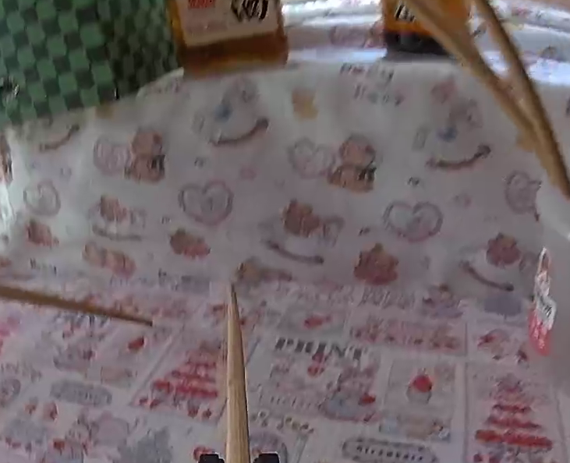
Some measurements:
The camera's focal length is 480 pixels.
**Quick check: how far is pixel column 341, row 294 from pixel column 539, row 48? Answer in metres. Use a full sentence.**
The distance of pixel column 341, row 294 from pixel column 539, row 48 is about 0.247 metres.

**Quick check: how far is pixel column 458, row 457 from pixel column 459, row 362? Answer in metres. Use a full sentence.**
The distance of pixel column 458, row 457 from pixel column 459, row 362 is about 0.067 metres.

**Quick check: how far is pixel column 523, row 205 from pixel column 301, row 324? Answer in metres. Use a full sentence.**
The distance of pixel column 523, row 205 from pixel column 301, row 324 is about 0.157 metres.

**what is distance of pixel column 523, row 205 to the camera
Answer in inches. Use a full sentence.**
The camera sees pixel column 523, row 205 at a depth of 10.5 inches.

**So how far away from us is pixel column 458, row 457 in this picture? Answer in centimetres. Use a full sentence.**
From where the picture was taken, pixel column 458, row 457 is about 18.8 centimetres away.

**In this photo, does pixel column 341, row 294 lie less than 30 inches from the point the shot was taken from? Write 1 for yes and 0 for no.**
1

